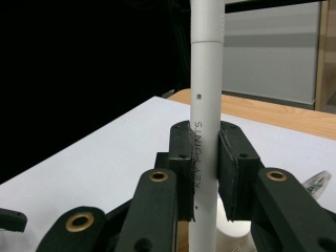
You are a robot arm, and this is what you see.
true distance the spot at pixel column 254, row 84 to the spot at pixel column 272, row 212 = 153.2 centimeters
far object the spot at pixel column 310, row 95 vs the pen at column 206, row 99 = the spot at pixel column 310, row 95
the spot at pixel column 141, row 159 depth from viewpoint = 35.8 centimeters
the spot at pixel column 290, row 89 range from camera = 132.0 centimeters
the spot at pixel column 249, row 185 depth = 7.5 centimeters
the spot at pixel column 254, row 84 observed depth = 146.1 centimeters
